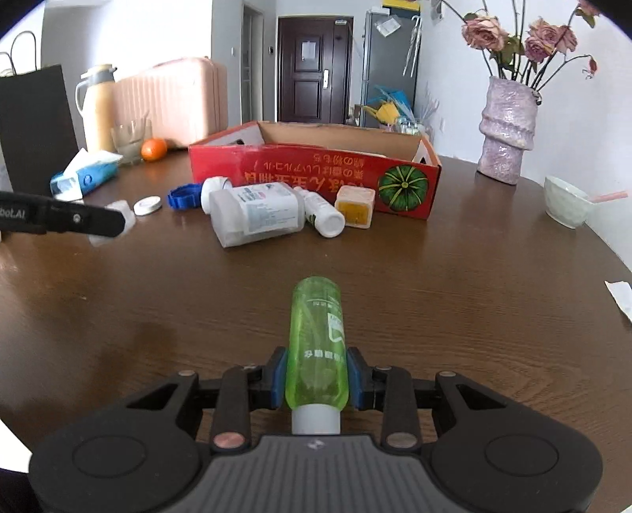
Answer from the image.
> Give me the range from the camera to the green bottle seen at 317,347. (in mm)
Approx. 127 mm
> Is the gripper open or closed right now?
It is partly closed, with its jaws on either side of a bottle.
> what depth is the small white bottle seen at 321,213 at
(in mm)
Approx. 283 mm
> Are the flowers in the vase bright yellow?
No, the flowers are a dusty pink.
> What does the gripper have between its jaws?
A green bottle with a white cap
